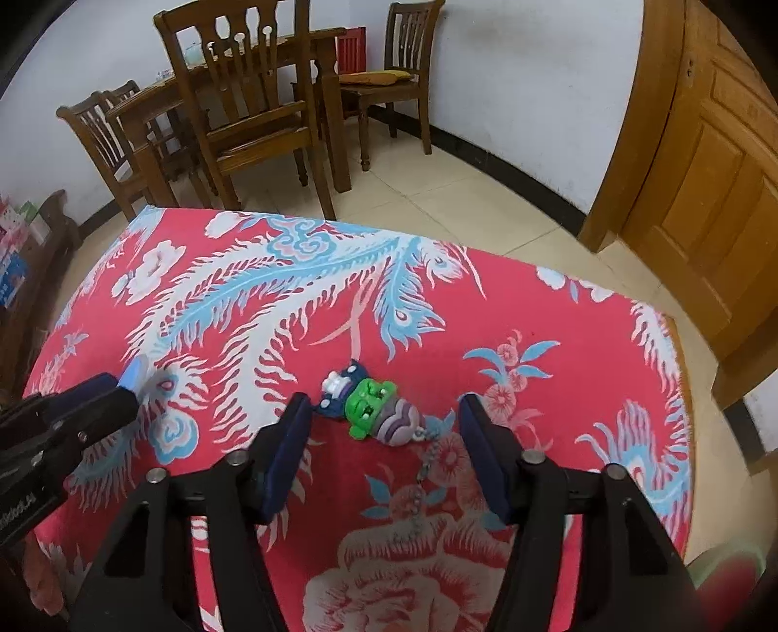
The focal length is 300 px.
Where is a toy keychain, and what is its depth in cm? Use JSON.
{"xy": [374, 409], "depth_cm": 11.7}
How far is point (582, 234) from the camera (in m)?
0.99
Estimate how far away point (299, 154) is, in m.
1.17
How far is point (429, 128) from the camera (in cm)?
146.4
